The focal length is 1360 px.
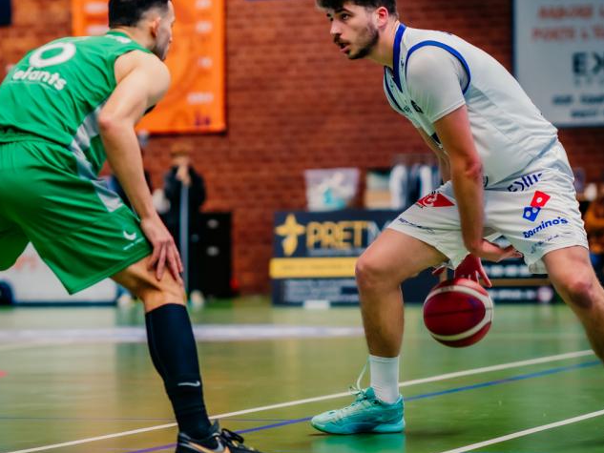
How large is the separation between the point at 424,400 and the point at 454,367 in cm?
182

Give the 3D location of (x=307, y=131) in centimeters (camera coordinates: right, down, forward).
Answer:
(9, -149, 2130)

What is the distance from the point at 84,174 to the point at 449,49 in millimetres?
1611

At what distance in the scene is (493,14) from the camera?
20.6 m

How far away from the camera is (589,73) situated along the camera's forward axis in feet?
66.7

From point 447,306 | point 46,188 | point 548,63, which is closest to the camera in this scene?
point 46,188

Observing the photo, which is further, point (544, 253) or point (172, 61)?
point (172, 61)

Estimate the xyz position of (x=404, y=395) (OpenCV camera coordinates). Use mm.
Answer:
(554, 916, 7418)

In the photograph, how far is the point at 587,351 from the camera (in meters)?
9.93

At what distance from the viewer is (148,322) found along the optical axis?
4868mm

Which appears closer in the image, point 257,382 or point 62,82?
point 62,82

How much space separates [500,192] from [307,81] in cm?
1567

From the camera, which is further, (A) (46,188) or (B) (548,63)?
(B) (548,63)

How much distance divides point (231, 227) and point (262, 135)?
1.58m

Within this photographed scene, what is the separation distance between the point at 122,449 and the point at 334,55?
16.0 meters

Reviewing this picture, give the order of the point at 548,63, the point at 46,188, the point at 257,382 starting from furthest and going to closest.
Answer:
the point at 548,63
the point at 257,382
the point at 46,188

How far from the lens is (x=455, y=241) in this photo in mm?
5763

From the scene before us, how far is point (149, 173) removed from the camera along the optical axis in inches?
824

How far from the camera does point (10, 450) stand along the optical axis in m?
5.65

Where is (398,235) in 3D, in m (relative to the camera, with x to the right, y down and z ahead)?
(0.41, 0.04, 5.85)

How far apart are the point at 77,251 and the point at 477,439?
1.94 m

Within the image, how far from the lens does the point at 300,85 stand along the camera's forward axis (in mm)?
21256

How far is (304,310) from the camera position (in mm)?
16769
